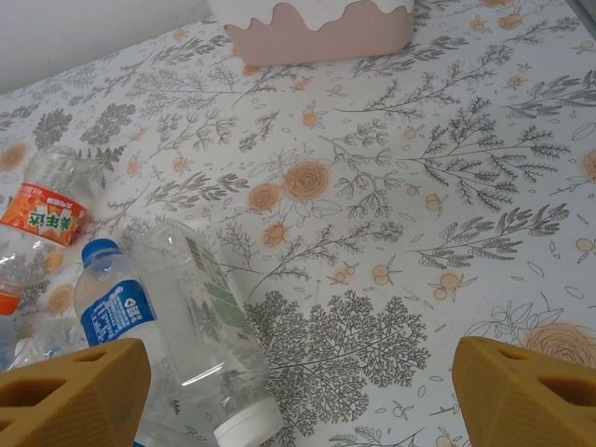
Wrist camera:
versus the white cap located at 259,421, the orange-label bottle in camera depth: farther
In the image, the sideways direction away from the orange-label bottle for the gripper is right.
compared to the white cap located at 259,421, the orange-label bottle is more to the left in this shot.
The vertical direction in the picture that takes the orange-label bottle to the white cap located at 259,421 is down.
